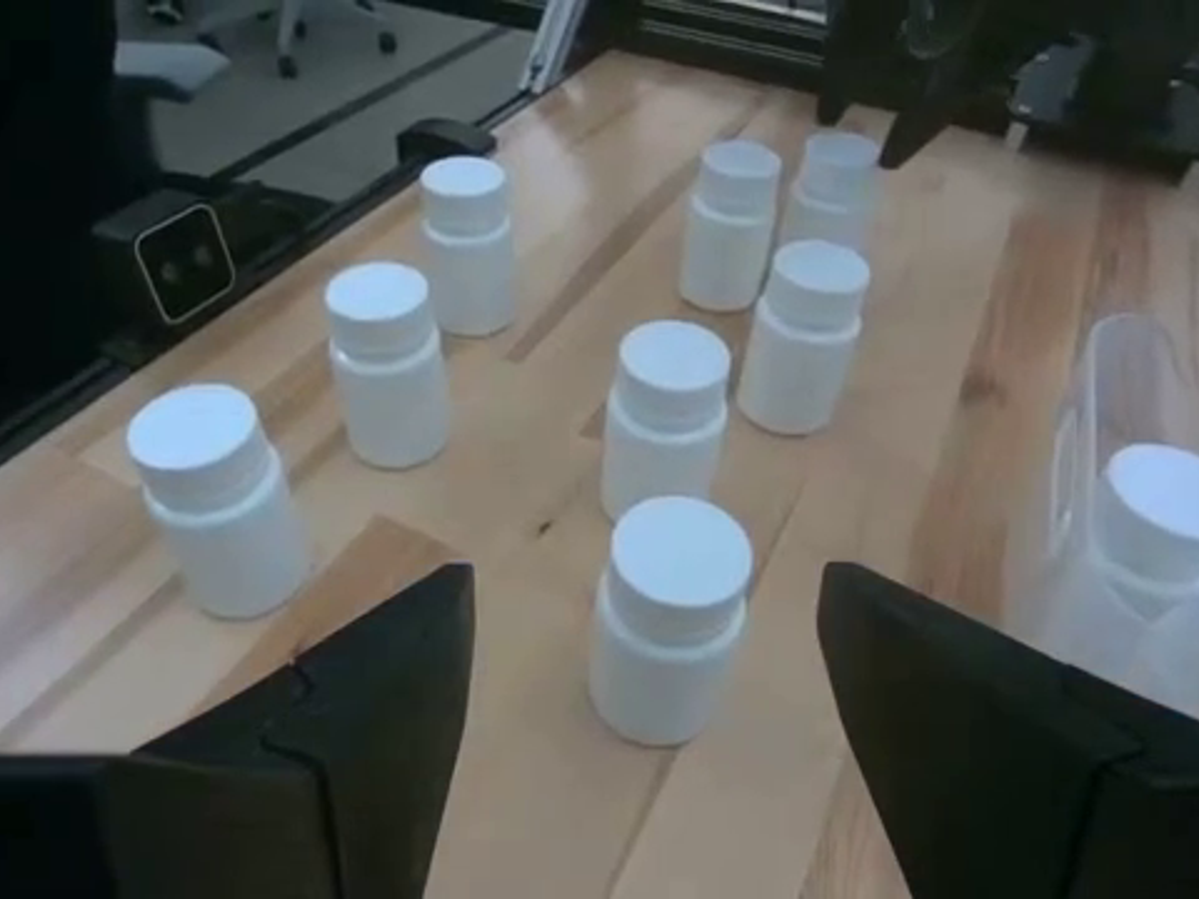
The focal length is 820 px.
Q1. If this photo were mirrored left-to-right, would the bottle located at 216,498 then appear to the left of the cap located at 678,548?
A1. No.

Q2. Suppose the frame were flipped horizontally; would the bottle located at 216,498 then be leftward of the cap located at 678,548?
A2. No.

